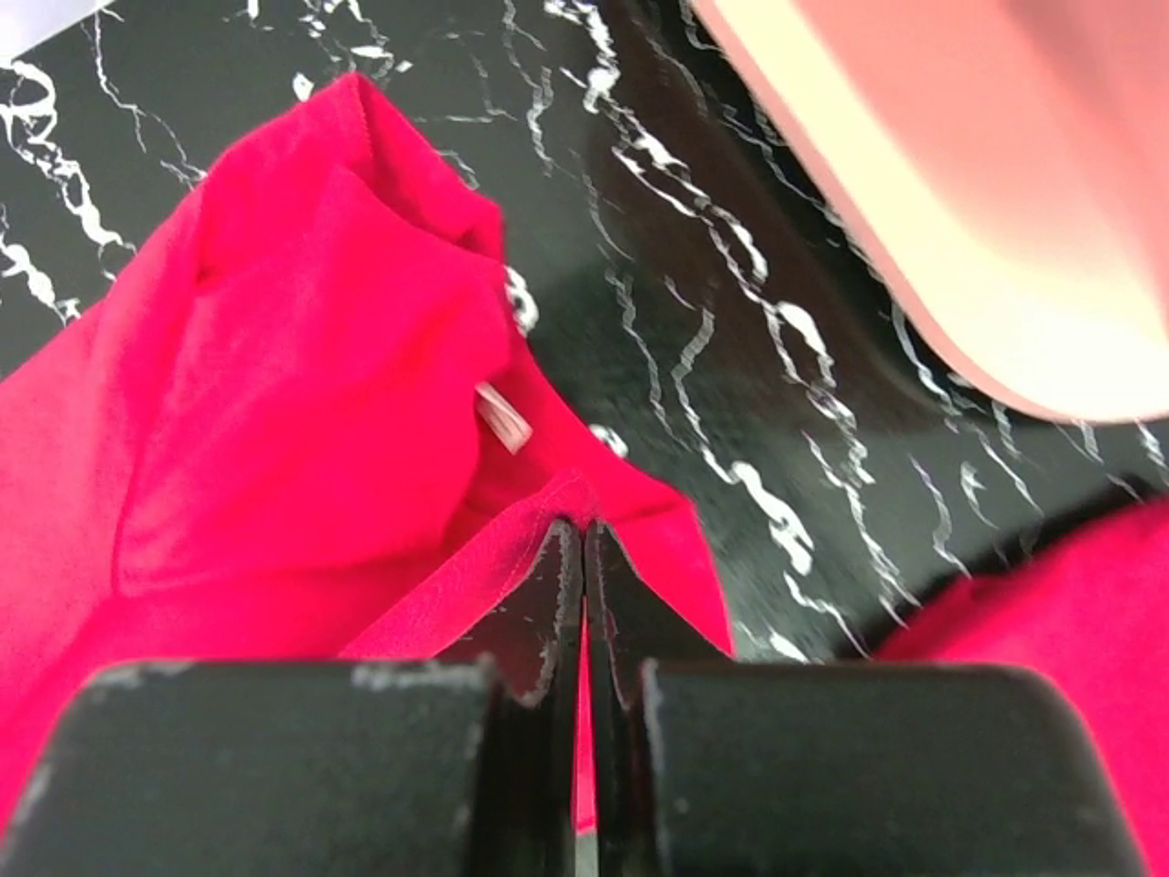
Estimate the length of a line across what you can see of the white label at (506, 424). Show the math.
True size ≈ 2.8 cm
Opposite edges: (477, 391), (523, 443)
Apparent size = √((523 - 477)² + (443 - 391)²) = 69 px
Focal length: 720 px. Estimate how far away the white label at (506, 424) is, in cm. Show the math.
Distance = focal length · true size / apparent size = 720 · 2.8 / 69 = 29.2 cm
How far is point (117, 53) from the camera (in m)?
0.305
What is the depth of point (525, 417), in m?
0.295
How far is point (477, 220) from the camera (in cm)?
29.3
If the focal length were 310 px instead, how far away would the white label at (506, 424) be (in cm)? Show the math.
Distance = focal length · true size / apparent size = 310 · 2.8 / 69 = 12.6 cm
